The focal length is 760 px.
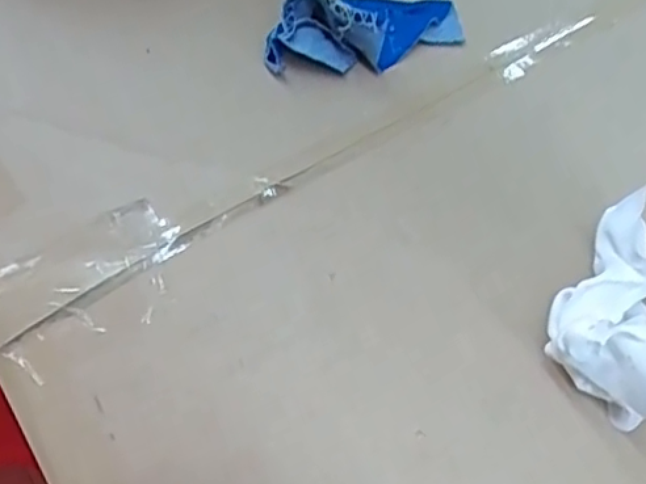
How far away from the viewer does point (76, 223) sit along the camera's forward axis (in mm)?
308

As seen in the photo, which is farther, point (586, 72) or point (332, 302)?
point (586, 72)

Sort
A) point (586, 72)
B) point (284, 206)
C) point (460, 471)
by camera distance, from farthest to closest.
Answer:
point (586, 72)
point (284, 206)
point (460, 471)

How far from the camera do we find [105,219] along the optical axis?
1.009 ft

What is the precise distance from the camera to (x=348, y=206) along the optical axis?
31.4cm

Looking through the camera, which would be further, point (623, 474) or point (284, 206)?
point (284, 206)

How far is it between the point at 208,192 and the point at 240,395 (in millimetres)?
88

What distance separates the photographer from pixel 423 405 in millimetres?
265

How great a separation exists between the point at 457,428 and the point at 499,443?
0.049ft

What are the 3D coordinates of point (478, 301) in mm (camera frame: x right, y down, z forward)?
(58, 22, 284)

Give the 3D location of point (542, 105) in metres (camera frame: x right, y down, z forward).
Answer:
(0.096, -0.060, 0.334)

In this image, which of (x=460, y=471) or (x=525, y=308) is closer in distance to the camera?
(x=460, y=471)

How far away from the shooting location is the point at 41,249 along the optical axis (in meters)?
0.304

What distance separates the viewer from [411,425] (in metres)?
0.261

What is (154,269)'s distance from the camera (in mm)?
298

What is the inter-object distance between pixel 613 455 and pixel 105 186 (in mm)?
220

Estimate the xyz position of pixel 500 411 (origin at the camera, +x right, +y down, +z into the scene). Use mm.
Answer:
(62, 59, 263)

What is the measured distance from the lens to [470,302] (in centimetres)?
28.4

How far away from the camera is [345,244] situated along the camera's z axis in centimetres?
30.3

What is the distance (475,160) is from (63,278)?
0.572 feet

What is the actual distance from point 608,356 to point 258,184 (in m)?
0.151

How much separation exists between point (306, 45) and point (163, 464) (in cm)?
19.8

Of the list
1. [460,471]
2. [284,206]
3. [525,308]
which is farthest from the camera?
[284,206]
